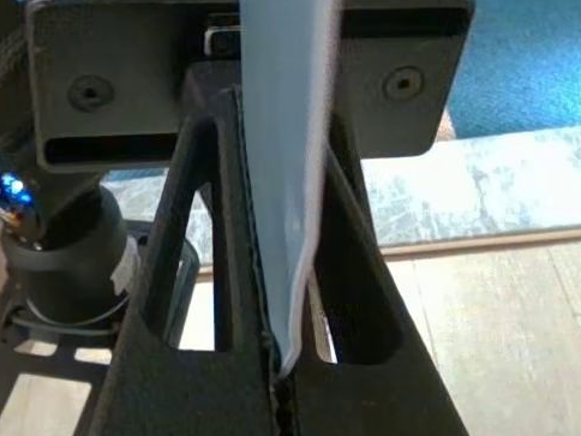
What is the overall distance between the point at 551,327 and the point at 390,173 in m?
0.367

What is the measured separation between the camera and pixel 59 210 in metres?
0.469

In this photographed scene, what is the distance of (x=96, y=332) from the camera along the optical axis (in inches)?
20.97

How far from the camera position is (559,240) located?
123.3 cm

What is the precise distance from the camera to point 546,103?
1427mm

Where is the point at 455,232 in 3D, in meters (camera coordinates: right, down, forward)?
(0.249, 0.020, 1.255)

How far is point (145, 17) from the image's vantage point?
186 millimetres

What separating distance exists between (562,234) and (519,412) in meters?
0.306

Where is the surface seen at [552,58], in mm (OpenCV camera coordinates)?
(480, -300, 1506)

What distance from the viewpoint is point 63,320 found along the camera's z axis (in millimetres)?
533

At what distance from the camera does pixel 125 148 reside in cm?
20.6

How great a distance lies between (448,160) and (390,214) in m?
0.157

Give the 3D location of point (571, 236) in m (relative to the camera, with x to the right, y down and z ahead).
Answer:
(0.411, 0.024, 1.229)

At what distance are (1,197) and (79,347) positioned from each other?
0.477ft

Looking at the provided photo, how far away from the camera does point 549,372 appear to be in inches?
42.92

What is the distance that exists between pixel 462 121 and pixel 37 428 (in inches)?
42.88

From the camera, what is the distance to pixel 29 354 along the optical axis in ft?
1.781
